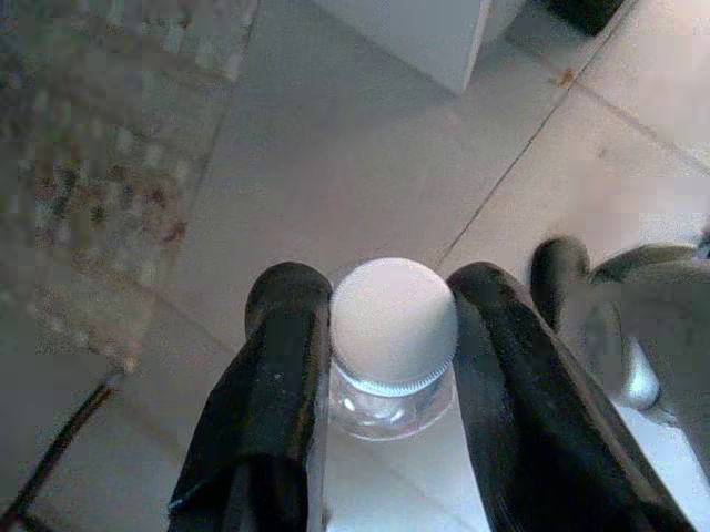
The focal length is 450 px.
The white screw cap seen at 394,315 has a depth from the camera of 9.0cm.
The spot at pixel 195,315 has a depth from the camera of 73.2cm.
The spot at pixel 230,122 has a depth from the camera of 66.1cm.
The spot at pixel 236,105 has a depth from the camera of 65.5cm.
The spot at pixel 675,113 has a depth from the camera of 54.0cm.
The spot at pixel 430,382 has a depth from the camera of 9.3cm.
